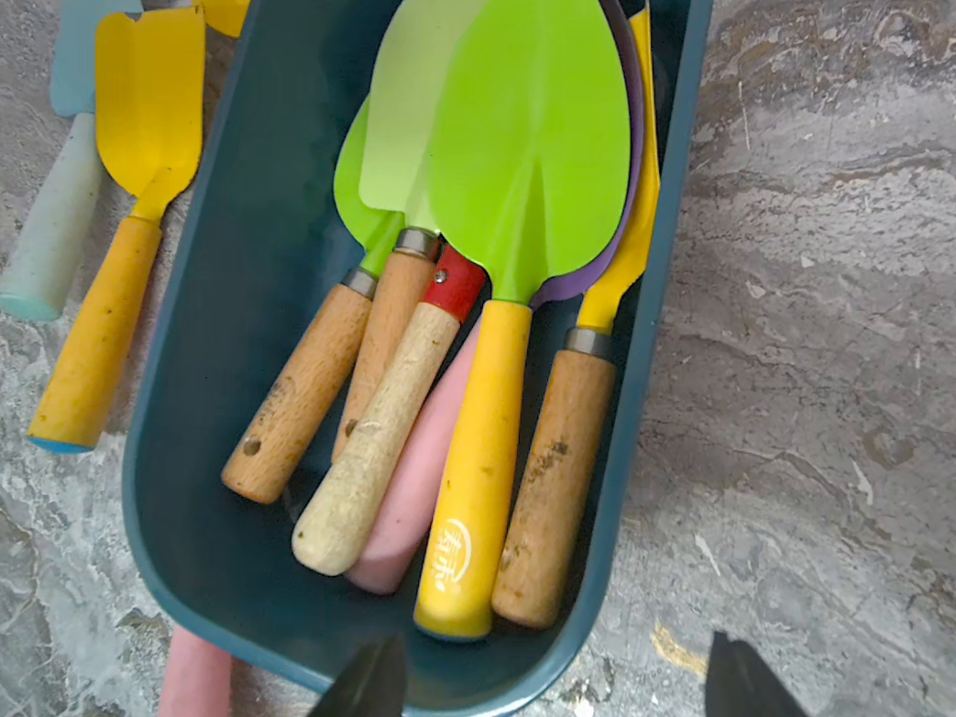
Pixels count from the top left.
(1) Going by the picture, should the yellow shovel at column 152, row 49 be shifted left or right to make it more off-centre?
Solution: left
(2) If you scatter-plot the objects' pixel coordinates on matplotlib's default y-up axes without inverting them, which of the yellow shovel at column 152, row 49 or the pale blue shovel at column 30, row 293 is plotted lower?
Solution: the yellow shovel
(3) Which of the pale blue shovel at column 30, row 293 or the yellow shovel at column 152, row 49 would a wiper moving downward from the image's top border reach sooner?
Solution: the yellow shovel
